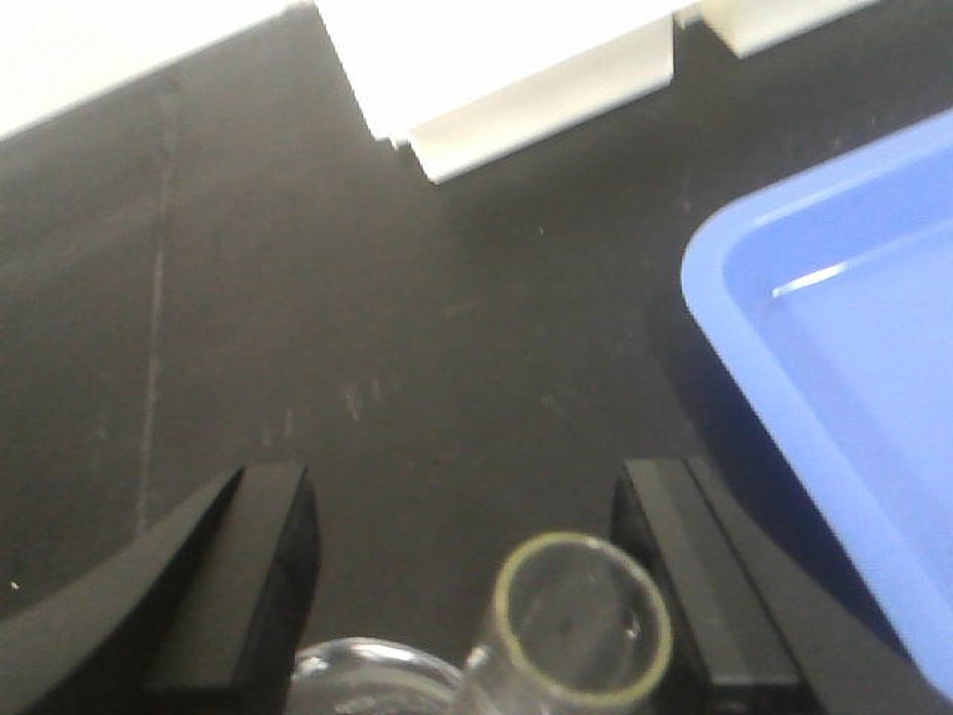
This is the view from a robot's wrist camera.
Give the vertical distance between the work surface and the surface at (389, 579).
Around 0.0 centimetres
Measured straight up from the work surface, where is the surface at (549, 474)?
Around 0.0 centimetres
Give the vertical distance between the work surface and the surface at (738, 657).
Around 15.0 centimetres
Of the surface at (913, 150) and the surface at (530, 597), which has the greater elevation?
The surface at (530, 597)
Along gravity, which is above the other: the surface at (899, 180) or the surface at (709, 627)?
The surface at (709, 627)
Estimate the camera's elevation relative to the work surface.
Around 23.3 centimetres
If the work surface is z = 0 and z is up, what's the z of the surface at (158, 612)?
Around 16.7 centimetres
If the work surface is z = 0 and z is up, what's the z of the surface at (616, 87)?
Around 1.9 centimetres
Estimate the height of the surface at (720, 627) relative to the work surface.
Around 14.8 centimetres
